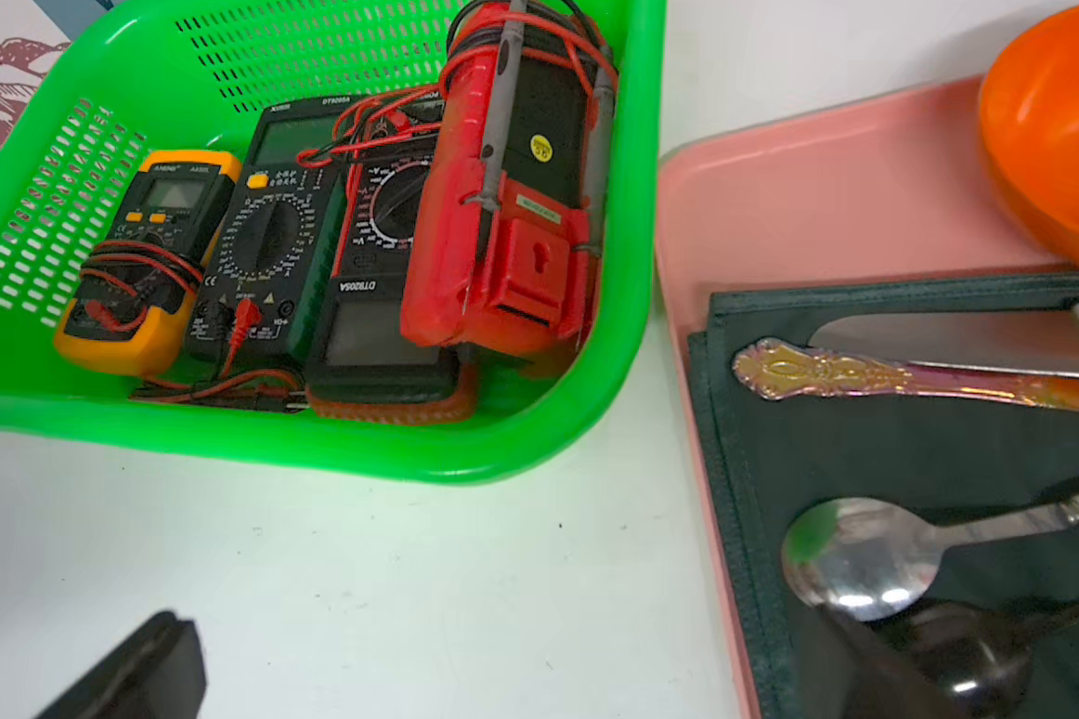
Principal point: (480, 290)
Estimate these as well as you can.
### Relative to the camera, where is the multimeter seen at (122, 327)? Axes are x right, y up, z backward; units are m.
-0.204, -0.022, -0.343

